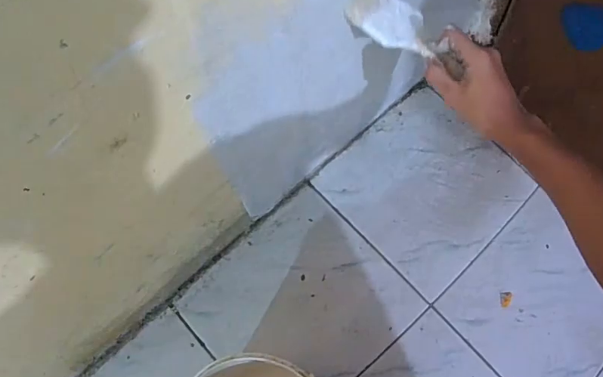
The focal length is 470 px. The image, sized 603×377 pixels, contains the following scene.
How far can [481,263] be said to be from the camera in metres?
0.698

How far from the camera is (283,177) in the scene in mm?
718

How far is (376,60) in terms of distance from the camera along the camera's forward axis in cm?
64.9

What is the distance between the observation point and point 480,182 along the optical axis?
0.760m

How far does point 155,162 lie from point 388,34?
287 millimetres

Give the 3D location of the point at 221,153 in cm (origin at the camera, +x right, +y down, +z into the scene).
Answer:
(-9.1, -4.1, 52.6)

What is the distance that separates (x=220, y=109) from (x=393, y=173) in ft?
1.292

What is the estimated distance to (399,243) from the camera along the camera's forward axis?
2.377 feet

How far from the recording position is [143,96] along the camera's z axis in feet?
1.201

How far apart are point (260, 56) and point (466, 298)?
18.89 inches

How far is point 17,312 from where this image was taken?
1.409ft

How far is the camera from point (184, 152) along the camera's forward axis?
0.465m

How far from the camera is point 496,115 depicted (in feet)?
1.461

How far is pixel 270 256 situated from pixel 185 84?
0.396 metres

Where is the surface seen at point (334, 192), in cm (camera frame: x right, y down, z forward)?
(5.4, 0.7, 76.6)

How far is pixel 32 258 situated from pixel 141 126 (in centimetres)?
17.1

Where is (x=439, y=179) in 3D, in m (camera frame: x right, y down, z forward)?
(0.232, -0.018, 0.765)

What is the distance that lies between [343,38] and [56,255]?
15.89 inches
